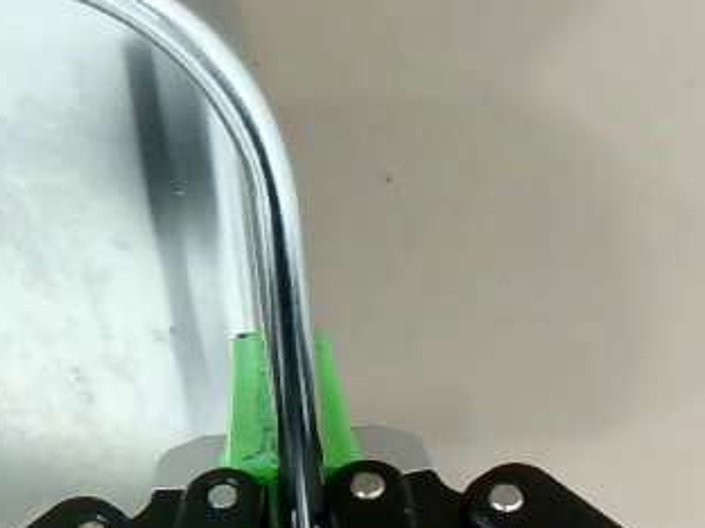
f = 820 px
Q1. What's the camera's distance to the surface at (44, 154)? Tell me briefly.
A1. About 191 millimeters.

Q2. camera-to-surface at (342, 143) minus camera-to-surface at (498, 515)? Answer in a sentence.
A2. The surface at (342, 143) sits 100 millimeters further back.

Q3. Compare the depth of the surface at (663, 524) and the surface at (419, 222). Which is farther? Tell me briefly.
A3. Farther: the surface at (663, 524)

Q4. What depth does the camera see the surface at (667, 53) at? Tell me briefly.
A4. Roughly 193 millimeters.

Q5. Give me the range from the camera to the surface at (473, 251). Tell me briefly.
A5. About 220 millimeters.

